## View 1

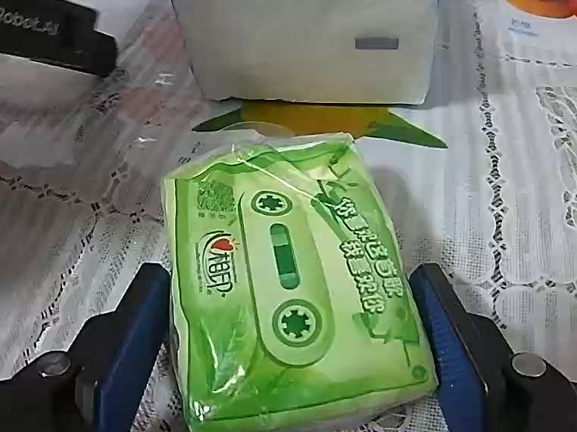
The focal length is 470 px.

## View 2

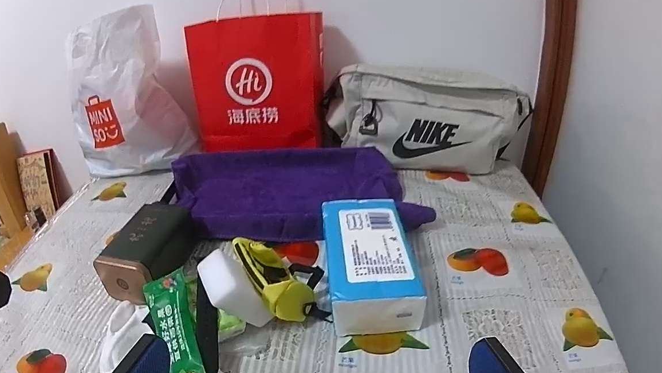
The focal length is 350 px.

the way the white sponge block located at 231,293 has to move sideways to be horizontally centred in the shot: right.
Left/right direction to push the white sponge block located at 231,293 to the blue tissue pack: right.
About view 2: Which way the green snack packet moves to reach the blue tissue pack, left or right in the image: right.
